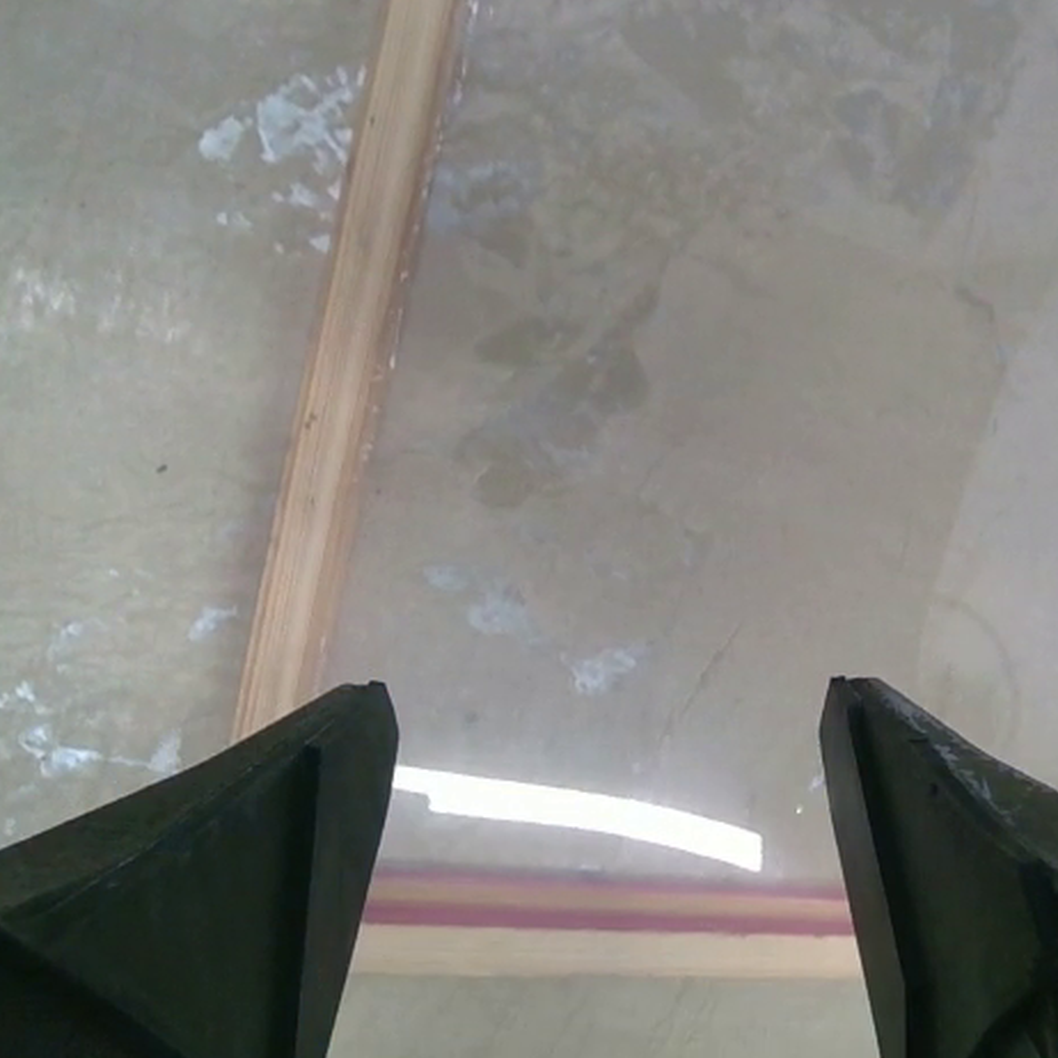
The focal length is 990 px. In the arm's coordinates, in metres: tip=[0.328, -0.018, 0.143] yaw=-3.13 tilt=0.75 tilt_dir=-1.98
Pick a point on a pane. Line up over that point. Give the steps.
Pane: pixel (853, 220)
Where the gripper would land: (463, 552)
Error right in the picture ~ 0.116 m
Error up in the picture ~ 0.094 m
Picture right, in the arm's axes = (cos(yaw), sin(yaw)) = (cos(-3.13), sin(-3.13)) = (-1.000, -0.012)
Picture up, in the arm's axes = (-sin(yaw), cos(yaw)) = (0.012, -1.000)
Move = error right * picture right + error up * picture up = 0.116 * (-1.000, -0.012) + 0.094 * (0.012, -1.000) = (-0.115, -0.095) m
Goal = tip + move = (0.328, -0.018) + (-0.115, -0.095) = (0.213, -0.113) m
Length of the move = sqrt((-0.115)**2 + (-0.095)**2) = 0.149 m
Already lined up (within 0.02 m)? 0.149 >= 0.02, so no
